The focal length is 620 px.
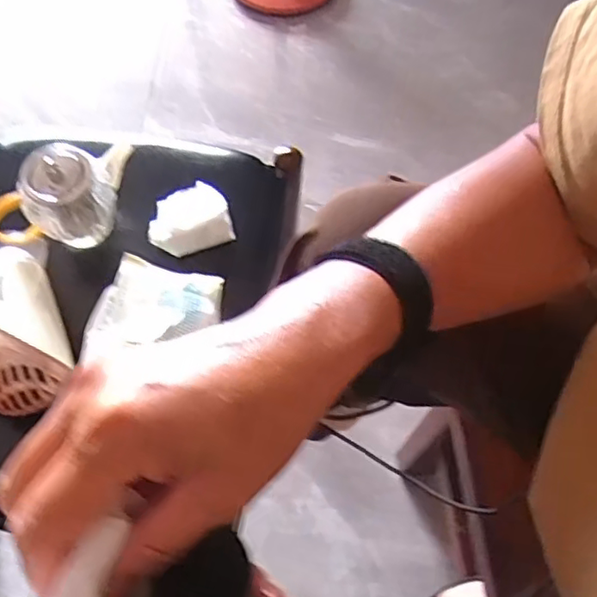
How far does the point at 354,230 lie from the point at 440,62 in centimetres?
134.8

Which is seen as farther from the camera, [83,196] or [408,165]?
[408,165]

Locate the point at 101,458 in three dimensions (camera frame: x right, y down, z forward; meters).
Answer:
(-0.062, 0.051, 0.195)

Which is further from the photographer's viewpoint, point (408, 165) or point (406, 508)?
point (408, 165)

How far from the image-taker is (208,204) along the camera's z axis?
67.9cm

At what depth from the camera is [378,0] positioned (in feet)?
5.045

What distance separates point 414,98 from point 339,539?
101.5cm

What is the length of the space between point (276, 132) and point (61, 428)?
1177 millimetres

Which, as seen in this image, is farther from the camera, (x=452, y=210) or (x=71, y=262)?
(x=71, y=262)

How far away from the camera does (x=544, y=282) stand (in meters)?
0.347

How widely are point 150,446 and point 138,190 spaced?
0.542 m

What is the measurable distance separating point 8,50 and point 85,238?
3.822 ft

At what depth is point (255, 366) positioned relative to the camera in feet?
0.730

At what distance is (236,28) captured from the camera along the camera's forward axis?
1485mm

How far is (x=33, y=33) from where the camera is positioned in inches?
61.91

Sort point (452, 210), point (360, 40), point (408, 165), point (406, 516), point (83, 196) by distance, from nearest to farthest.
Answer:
point (452, 210), point (83, 196), point (406, 516), point (408, 165), point (360, 40)

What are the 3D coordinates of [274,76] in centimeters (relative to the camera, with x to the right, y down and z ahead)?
(-5.4, -50.6, 141.2)

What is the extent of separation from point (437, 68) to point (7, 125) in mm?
1031

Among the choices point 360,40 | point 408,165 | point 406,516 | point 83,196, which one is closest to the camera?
point 83,196

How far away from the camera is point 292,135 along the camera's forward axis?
1309mm

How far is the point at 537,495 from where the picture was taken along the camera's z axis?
0.407 m

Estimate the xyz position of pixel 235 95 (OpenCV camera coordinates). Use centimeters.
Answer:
(-13.9, -44.7, 136.3)

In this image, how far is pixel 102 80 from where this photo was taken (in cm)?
136.5
